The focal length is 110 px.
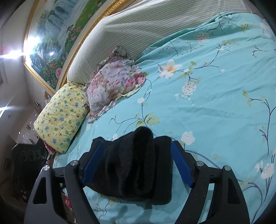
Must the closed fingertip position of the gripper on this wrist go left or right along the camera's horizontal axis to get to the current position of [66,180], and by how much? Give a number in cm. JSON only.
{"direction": "left", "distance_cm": 5.2}

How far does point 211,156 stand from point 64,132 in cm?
75.9

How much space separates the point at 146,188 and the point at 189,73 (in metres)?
0.307

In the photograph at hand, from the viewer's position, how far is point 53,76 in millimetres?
1019

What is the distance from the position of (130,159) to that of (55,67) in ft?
4.499

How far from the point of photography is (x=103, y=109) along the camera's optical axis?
564 millimetres

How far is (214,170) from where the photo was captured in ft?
0.207

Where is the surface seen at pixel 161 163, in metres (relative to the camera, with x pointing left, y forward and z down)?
(-0.040, 0.157, 0.081)

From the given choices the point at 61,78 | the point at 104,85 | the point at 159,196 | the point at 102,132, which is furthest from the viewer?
the point at 61,78

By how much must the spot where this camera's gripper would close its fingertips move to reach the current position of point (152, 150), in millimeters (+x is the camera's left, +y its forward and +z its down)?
(-23, 26, 20)

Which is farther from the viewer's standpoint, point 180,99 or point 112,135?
point 112,135

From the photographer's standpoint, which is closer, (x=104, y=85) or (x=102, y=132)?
(x=102, y=132)

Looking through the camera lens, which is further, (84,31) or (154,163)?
(84,31)

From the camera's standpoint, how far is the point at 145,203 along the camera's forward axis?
5.99 inches

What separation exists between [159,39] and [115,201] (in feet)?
2.100

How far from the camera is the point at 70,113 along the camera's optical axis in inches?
25.35

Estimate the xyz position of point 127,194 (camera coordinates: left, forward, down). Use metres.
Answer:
(0.014, 0.123, 0.119)

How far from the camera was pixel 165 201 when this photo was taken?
0.124 metres

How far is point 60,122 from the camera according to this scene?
59.9 cm

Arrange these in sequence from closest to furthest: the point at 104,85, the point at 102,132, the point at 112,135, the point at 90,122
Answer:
the point at 112,135 → the point at 102,132 → the point at 104,85 → the point at 90,122

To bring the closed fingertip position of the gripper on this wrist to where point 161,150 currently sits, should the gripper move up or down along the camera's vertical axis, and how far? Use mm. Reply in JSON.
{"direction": "down", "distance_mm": 27}

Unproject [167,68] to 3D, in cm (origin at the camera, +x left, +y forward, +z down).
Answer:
(-12.1, 38.6, -18.1)

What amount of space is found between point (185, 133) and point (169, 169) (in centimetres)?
7.6

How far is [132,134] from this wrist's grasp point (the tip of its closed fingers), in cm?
2.9

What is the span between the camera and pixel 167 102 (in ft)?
0.943

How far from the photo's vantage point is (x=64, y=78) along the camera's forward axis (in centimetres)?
100.7

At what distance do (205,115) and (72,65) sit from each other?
88.8 centimetres
